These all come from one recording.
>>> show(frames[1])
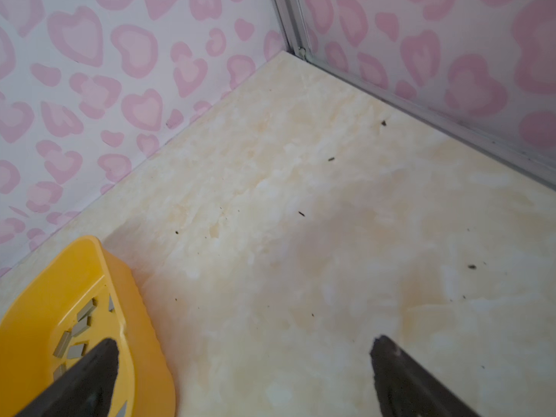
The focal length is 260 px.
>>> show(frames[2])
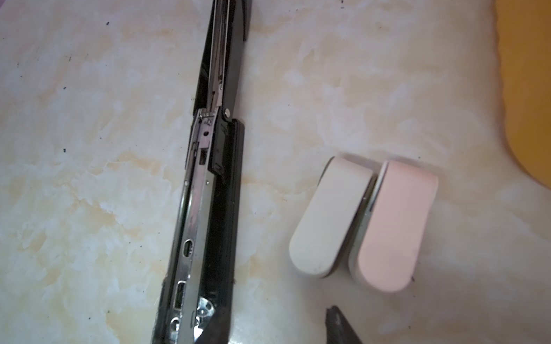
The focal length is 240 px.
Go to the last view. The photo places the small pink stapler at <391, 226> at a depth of 10 centimeters.
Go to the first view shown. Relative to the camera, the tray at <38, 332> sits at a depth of 28 centimeters.
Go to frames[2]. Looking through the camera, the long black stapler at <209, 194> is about 15 centimeters away.
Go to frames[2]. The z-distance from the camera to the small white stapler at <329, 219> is 11 centimeters.
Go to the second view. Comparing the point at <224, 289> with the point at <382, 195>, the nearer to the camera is the point at <382, 195>.
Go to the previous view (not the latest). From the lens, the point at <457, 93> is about 30 centimeters away.
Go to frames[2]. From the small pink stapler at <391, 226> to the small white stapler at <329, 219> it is 3 centimeters.
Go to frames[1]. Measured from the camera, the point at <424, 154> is 26 centimeters away.
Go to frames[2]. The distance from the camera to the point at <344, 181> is 12 centimeters.
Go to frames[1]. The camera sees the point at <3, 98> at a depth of 33 centimeters.
